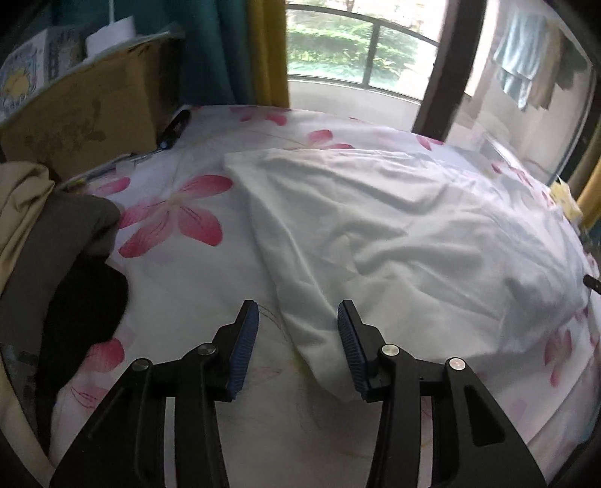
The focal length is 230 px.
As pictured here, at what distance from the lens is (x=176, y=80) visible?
0.250 metres

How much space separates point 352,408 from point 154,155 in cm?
28.6

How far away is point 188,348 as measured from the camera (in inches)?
4.20

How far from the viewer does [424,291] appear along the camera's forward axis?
5.27 inches

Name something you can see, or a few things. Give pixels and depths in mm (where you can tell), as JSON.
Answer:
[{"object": "large white garment", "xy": [394, 233], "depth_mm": 164}, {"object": "cardboard box", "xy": [86, 124]}]

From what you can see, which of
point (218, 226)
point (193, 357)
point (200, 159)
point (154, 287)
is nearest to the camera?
point (193, 357)

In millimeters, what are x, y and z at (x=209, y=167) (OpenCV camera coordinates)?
(-85, -76, 202)

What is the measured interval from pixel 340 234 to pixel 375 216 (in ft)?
0.123

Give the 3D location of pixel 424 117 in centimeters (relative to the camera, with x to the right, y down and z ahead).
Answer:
(26.2, -26.6, 37.1)

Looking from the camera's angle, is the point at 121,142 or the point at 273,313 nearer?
the point at 273,313

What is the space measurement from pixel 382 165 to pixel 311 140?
0.089 metres

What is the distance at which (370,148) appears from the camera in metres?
0.266

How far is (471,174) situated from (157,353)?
16.60 inches

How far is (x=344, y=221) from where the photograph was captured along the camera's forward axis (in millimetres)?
167

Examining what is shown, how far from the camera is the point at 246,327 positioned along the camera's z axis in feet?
0.315

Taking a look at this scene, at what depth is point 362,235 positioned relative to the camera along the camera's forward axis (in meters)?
0.161

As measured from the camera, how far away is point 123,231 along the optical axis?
14.5cm

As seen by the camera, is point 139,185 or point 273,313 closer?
point 273,313
